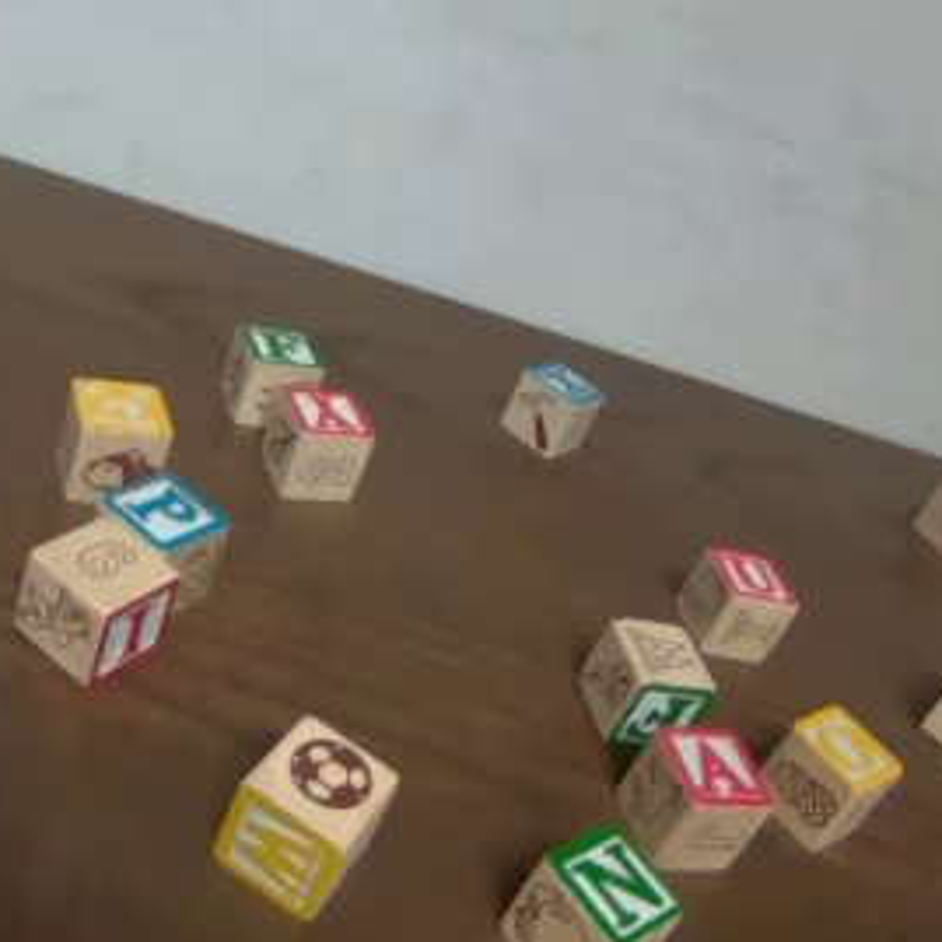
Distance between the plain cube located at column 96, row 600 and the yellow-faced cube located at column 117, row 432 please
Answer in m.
I'd say 0.081 m.
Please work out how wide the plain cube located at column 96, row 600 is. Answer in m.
Looks like 0.041 m.
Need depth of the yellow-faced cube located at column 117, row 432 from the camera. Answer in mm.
366 mm, roughly.
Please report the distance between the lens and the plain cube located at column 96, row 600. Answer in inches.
Roughly 11.8 in.
